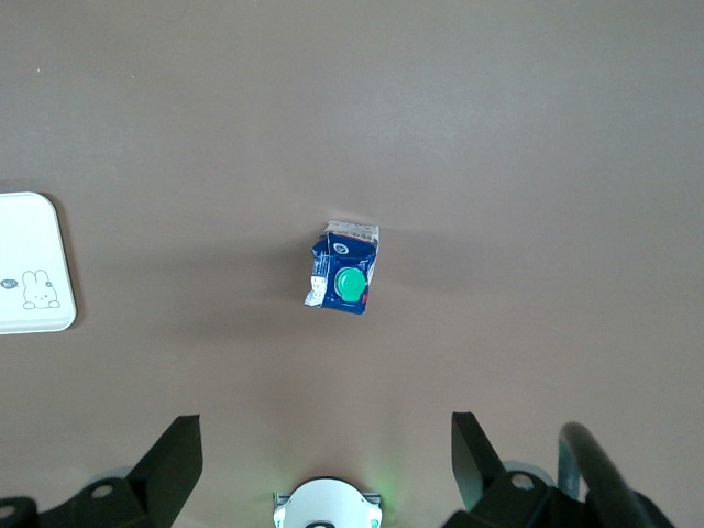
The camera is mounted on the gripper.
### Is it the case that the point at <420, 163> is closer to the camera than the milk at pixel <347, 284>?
No.

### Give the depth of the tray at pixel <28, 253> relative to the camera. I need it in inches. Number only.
25.7

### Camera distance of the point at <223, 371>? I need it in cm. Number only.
69.1

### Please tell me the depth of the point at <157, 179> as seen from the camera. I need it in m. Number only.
0.629

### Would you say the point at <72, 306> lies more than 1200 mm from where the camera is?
No.

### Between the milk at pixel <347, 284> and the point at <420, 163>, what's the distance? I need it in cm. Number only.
25.9

